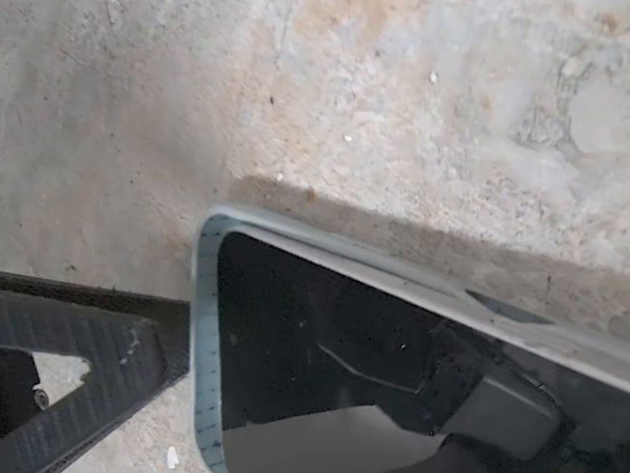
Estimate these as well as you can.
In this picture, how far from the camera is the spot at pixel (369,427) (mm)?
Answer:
Around 143 mm.
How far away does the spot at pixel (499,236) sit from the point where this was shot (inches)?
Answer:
The spot at pixel (499,236) sits about 5 in away.
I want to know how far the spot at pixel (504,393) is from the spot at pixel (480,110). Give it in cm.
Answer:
Approximately 5 cm.
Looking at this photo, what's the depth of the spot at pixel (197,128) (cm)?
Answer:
I'd say 21 cm.
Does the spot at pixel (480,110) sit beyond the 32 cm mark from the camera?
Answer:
no
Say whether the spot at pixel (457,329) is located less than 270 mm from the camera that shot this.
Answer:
yes
